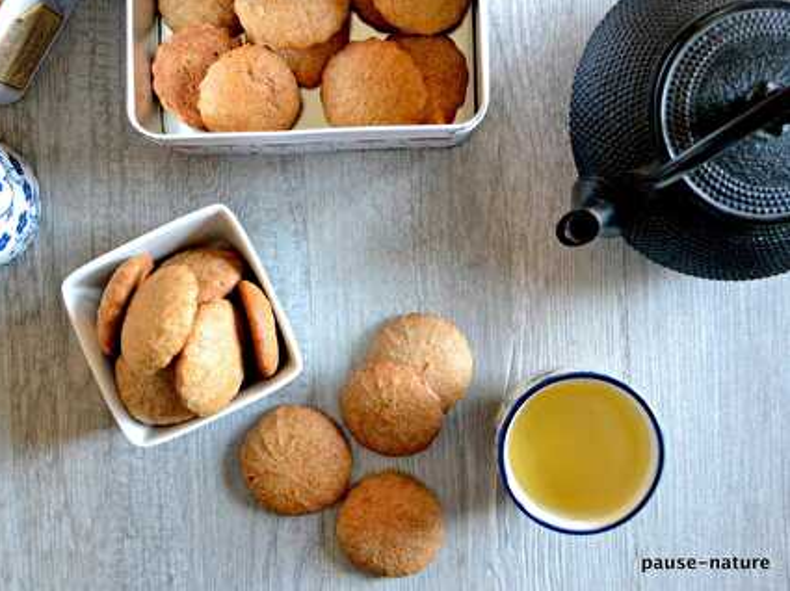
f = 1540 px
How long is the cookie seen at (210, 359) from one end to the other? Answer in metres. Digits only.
0.049
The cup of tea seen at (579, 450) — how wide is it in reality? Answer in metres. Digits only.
0.073
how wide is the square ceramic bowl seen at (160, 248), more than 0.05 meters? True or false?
True.
